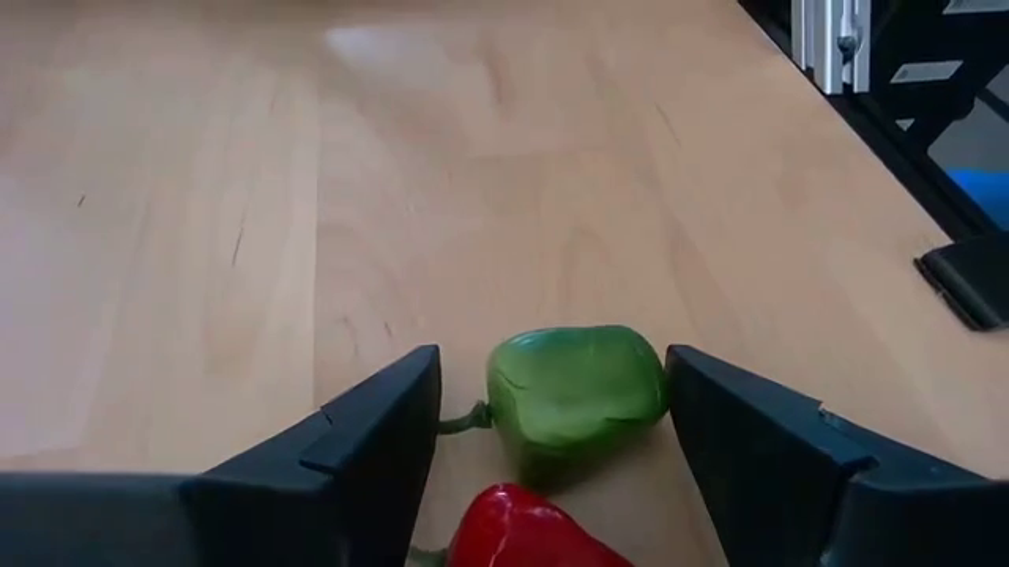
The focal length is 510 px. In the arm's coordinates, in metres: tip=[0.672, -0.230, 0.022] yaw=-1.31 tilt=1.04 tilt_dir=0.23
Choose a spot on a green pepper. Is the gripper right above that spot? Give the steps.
Green pepper: pixel (576, 391)
Spot straight below the gripper: (556, 377)
Offset right in the picture ≈ 0.003 m
Offset up in the picture ≈ -0.009 m
Picture right, in the arm's axes = (cos(yaw), sin(yaw)) = (cos(-1.31), sin(-1.31)) = (0.258, -0.966)
Picture up, in the arm's axes = (-sin(yaw), cos(yaw)) = (0.966, 0.258)
Move = offset right · picture right + offset up · picture up = 0.003 · (0.258, -0.966) + (-0.009) · (0.966, 0.258) = (-0.008, -0.005) m
New position = tip + move = (0.672, -0.230) + (-0.008, -0.005) = (0.664, -0.235) m
Distance to move = √((-0.008)² + (-0.005)²) = 0.009 m
Lined up (within 0.02 m)? 0.009 < 0.02, so yes
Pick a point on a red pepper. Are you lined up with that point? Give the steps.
Red pepper: pixel (528, 533)
Spot straight below the gripper: (556, 377)
Offset right in the picture ≈ -0.007 m
Offset up in the picture ≈ -0.034 m
Picture right, in the arm's axes = (cos(yaw), sin(yaw)) = (cos(-1.31), sin(-1.31)) = (0.258, -0.966)
Picture up, in the arm's axes = (-sin(yaw), cos(yaw)) = (0.966, 0.258)
Move = offset right · picture right + offset up · picture up = -0.007 · (0.258, -0.966) + (-0.034) · (0.966, 0.258) = (-0.035, -0.002) m
New position = tip + move = (0.672, -0.230) + (-0.035, -0.002) = (0.637, -0.232) m
Distance to move = √((-0.035)² + (-0.002)²) = 0.035 m
Lined up (within 0.02 m)? 0.035 ≥ 0.02, so no
